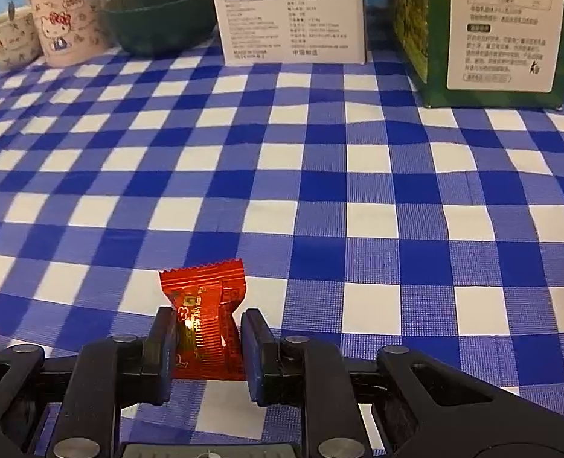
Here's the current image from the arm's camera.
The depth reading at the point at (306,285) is 21.9 cm.
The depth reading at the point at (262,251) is 23.7 cm.
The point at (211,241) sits 24.4 cm from the camera.
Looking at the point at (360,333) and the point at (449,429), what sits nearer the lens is the point at (449,429).
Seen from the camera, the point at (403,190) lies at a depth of 25.9 cm.
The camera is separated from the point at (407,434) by 7.1 cm.
